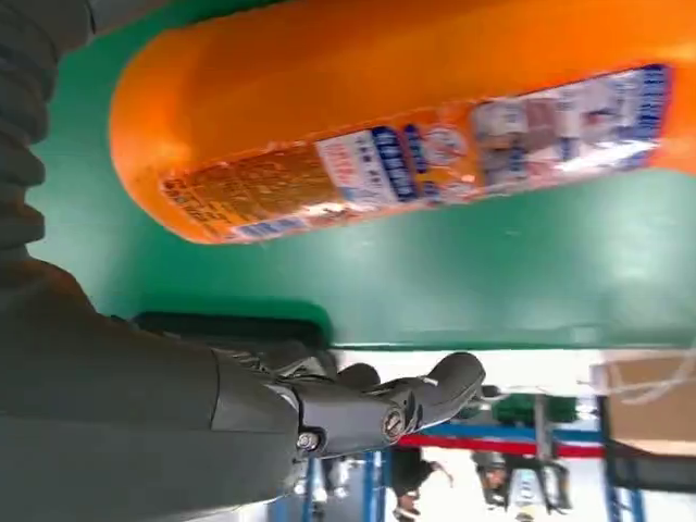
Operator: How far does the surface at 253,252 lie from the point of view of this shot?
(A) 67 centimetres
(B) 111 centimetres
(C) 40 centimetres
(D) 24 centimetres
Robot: (C)
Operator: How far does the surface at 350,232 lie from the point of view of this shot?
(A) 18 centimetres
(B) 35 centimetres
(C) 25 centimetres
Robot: (B)
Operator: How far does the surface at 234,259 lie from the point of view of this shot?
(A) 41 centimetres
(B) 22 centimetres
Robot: (A)
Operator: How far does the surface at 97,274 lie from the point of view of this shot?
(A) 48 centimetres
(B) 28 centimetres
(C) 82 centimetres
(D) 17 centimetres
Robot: (A)
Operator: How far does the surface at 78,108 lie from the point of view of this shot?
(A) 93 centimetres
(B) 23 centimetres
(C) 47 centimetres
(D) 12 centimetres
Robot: (B)
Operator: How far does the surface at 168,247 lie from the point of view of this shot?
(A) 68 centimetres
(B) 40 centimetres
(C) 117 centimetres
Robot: (B)
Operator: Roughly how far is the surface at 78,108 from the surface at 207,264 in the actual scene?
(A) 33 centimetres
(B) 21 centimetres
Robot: (B)
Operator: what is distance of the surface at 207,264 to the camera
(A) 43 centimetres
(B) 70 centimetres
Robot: (A)
